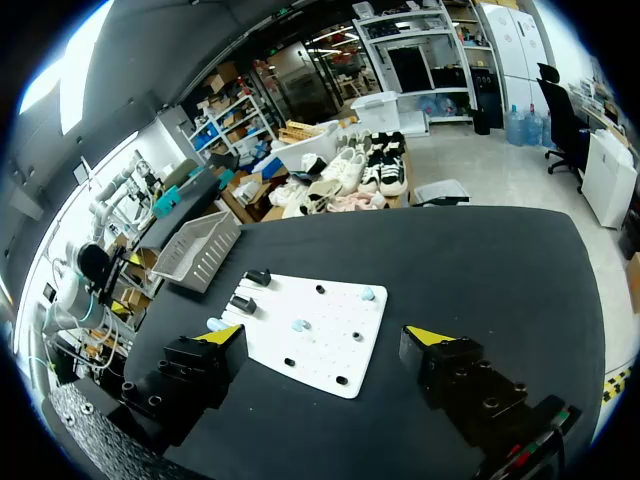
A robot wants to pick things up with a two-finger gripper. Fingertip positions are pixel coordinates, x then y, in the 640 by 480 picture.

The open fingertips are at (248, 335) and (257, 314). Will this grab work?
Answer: No

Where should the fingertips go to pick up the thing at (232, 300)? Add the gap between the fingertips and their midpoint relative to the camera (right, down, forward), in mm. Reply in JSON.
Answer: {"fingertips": [[240, 321], [254, 293]], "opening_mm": 59, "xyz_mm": [-141, 102, 356]}

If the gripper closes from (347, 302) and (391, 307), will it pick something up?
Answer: No

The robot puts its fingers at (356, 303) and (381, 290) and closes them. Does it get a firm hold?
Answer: Yes

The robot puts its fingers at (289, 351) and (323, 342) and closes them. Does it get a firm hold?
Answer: No

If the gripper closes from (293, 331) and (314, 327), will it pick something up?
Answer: Yes

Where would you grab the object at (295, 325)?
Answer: [[290, 330], [319, 327]]

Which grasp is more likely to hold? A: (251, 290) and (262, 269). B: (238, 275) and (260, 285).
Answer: A

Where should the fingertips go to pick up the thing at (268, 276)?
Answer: [[253, 293], [264, 267]]

